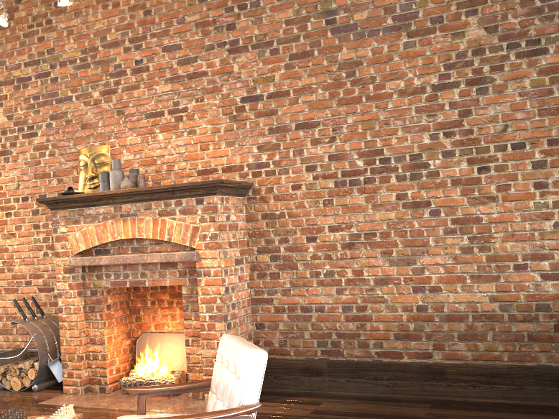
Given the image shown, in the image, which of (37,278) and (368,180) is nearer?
(368,180)

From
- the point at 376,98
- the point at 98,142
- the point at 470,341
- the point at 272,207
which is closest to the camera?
the point at 470,341

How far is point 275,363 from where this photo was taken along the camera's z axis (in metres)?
5.70

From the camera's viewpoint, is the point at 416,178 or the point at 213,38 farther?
the point at 213,38

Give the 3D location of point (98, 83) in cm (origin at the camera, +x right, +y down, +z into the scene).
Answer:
(-186, -129, 652)

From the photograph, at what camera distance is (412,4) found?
17.4 ft

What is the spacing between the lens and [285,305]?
18.7 ft

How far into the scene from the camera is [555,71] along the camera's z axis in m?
4.89

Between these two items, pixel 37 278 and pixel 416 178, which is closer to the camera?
pixel 416 178

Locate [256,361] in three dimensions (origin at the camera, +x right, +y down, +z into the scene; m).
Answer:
(-0.11, 0.75, 3.09)

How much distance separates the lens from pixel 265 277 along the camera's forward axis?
18.9 ft

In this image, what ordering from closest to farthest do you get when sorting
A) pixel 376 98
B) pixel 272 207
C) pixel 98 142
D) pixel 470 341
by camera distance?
pixel 470 341 < pixel 376 98 < pixel 272 207 < pixel 98 142

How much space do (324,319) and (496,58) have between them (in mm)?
2519

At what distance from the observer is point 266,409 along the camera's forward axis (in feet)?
16.8

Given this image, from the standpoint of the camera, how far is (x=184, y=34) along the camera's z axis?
613cm

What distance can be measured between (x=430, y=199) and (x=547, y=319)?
49.9 inches

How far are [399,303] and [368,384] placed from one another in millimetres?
747

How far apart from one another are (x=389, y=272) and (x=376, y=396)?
1.05m

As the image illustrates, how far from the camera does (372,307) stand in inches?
212

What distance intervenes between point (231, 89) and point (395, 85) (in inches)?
59.5

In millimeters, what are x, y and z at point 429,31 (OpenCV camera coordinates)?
(1195, -1415, 5249)

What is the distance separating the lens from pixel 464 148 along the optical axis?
5.13 m

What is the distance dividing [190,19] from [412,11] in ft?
6.84
